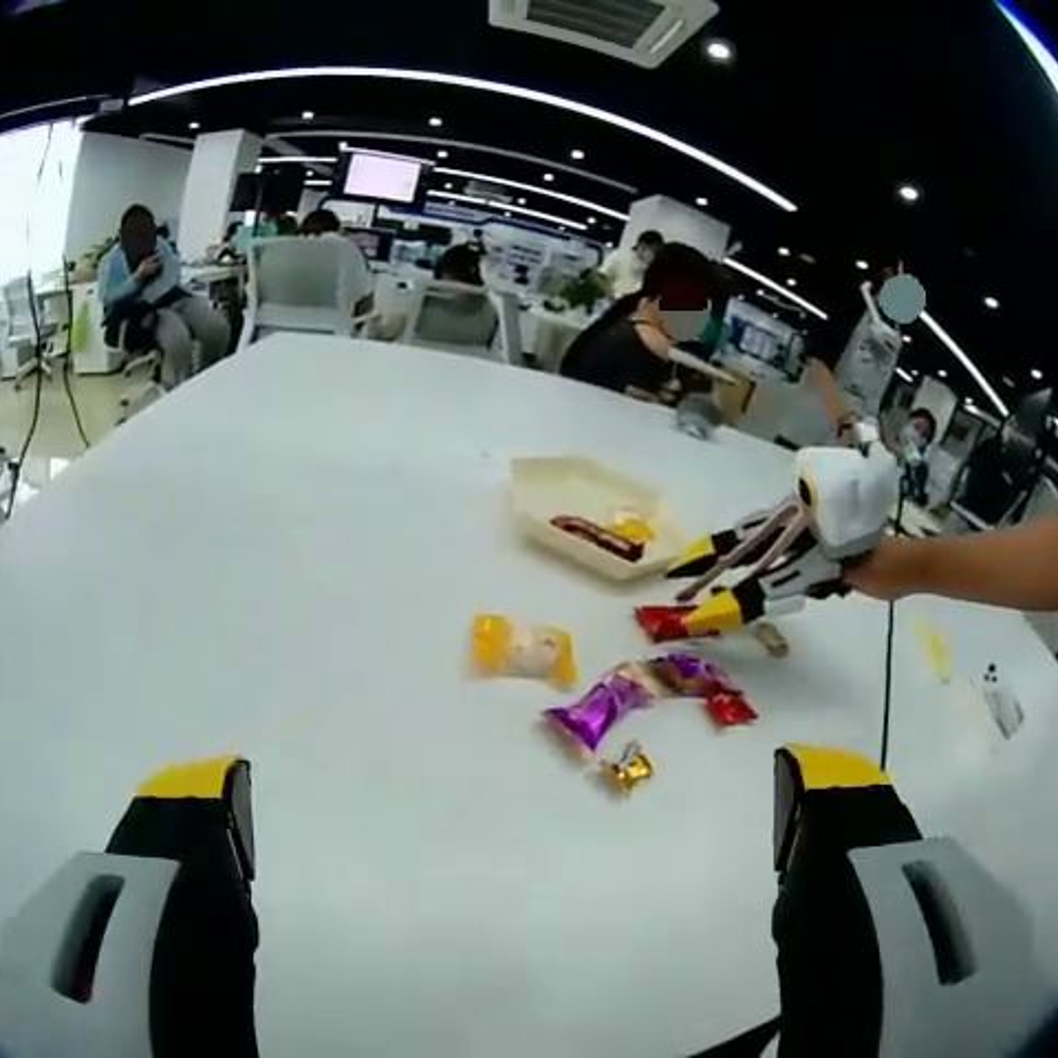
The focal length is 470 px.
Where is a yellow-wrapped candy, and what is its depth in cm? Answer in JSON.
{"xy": [508, 649], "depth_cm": 29.5}
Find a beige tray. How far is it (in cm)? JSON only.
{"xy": [552, 486], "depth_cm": 53.3}
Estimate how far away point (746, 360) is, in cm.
460.4
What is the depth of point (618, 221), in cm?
518.0
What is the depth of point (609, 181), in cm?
428.2
